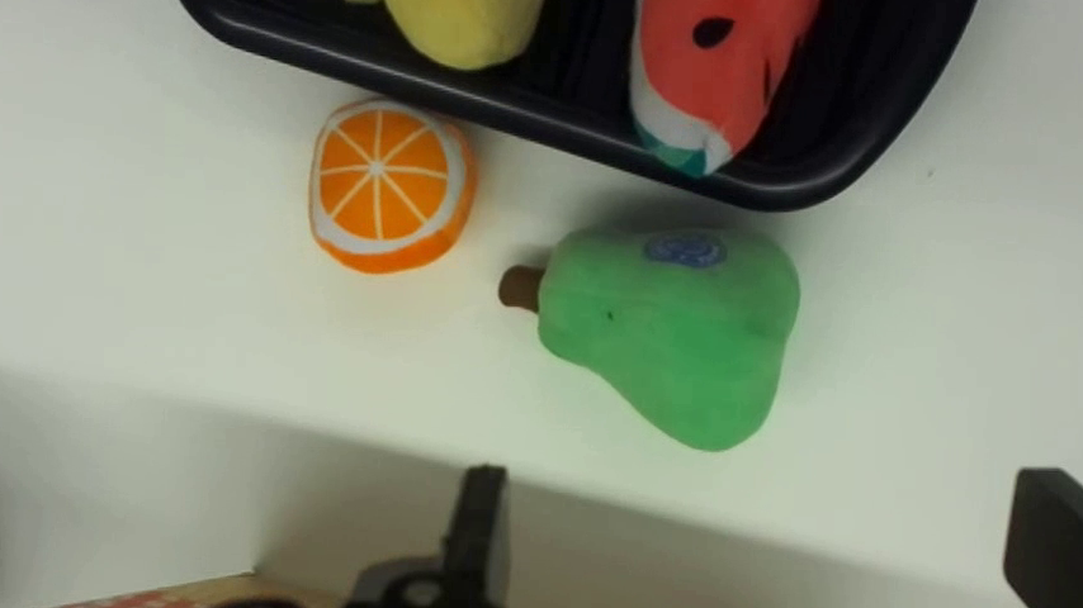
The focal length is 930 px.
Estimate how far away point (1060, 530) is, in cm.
14.2
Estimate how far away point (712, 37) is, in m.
0.252
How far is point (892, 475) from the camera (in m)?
0.325
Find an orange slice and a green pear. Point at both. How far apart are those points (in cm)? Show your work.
Orange slice: pixel (386, 189), depth ≈ 28.9 cm
Green pear: pixel (685, 326), depth ≈ 26.7 cm
Offset in the image plane ≈ 10.1 cm
Depth offset = 28.9 - 26.7 = 2.2 cm
Total distance = √(offset in the image plane² + depth offset²) = √(10.1² + 2.2²) = 10.3 cm
